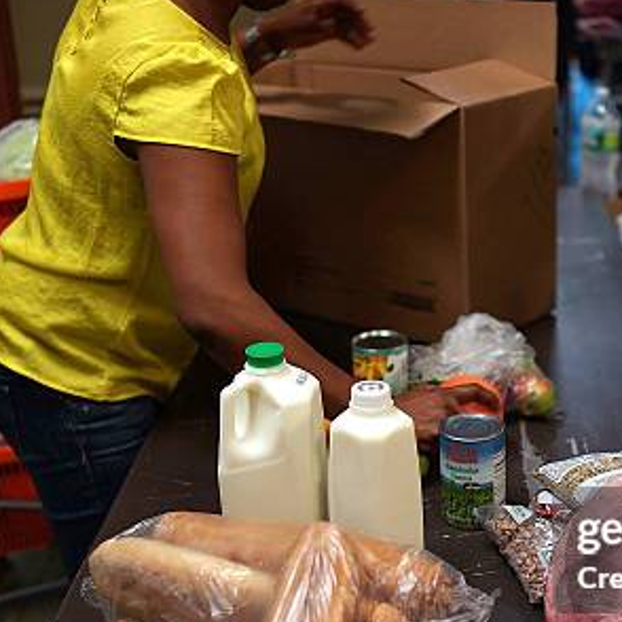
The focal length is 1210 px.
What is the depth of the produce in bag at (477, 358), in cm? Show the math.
Endpoints: (415, 350), (557, 400)
Actual size: about 21.9 cm
Apparent size = sqrt((557 - 415)^2 + (400 - 350)^2) = 151 px
Distance = focal length * actual size / apparent size = 1210 * 21.9 / 151 = 175.5 cm
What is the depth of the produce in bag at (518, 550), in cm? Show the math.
Endpoints: (480, 507), (542, 602)
Actual size: about 12.8 cm
Apparent size = sqrt((542 - 480)^2 + (602 - 507)^2) = 113 px
Distance = focal length * actual size / apparent size = 1210 * 12.8 / 113 = 137.1 cm
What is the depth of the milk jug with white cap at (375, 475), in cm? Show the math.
Endpoints: (375, 380), (375, 538)
Actual size: about 16.7 cm
Apparent size = 538 - 380 = 158 px
Distance = focal length * actual size / apparent size = 1210 * 16.7 / 158 = 127.9 cm
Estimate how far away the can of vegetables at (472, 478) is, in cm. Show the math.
Endpoints: (473, 414), (472, 528)
Actual size: about 13.4 cm
Apparent size = sqrt((473 - 472)^2 + (528 - 414)^2) = 114 px
Distance = focal length * actual size / apparent size = 1210 * 13.4 / 114 = 142.2 cm
